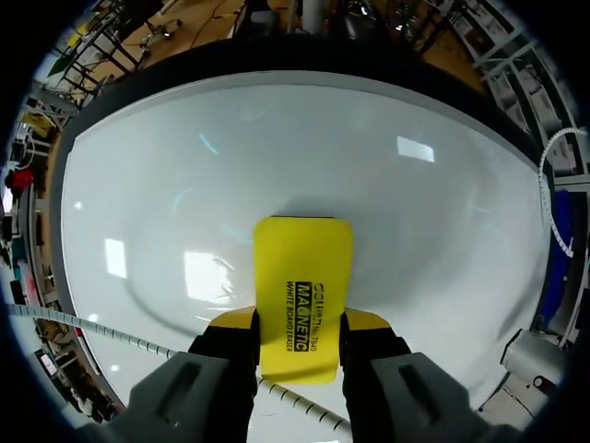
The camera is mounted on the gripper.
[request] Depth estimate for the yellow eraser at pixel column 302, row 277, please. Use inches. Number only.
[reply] 3.5
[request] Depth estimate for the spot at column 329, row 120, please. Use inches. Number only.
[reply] 4.6
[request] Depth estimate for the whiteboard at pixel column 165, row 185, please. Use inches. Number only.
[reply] 4.7
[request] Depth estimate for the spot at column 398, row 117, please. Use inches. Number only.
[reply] 4.6
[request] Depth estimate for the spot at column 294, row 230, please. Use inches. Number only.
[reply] 3.6
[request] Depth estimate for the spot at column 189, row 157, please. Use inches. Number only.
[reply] 4.7
